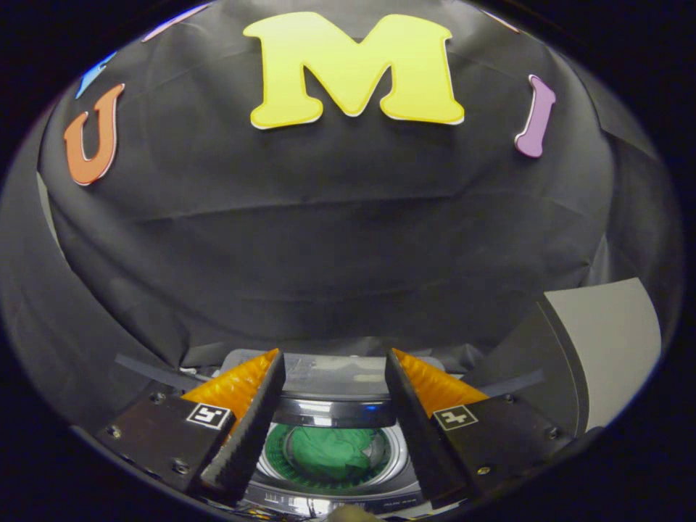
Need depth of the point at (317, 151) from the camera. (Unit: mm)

354 mm

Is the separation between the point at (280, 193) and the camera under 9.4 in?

no

